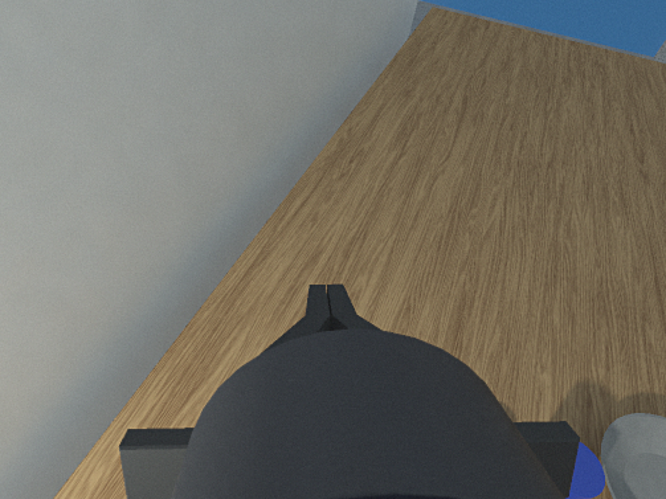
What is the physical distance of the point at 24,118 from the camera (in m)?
0.27

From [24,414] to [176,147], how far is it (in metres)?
0.29

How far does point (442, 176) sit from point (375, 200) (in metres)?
0.15

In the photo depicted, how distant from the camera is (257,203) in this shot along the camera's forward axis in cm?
73.2

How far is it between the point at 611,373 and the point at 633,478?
0.400 feet

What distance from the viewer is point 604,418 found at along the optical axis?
0.52 meters

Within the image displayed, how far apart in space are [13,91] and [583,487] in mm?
538

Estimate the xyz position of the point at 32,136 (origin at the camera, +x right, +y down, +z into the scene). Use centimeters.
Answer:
(-20.6, -7.7, 28.2)

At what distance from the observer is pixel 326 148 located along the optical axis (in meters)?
0.79

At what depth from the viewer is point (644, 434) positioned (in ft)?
1.64

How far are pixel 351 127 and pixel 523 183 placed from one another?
332 millimetres

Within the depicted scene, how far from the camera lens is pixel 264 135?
25.60 inches

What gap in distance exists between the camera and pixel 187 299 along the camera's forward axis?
61.5 cm

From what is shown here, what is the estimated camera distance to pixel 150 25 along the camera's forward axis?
344 millimetres

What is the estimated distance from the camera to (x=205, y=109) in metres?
0.47

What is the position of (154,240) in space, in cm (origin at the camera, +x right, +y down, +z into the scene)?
(-20.0, -1.1, 47.4)

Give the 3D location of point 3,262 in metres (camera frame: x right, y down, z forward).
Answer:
(-0.237, 0.010, 0.299)

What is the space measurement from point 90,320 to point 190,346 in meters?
0.12
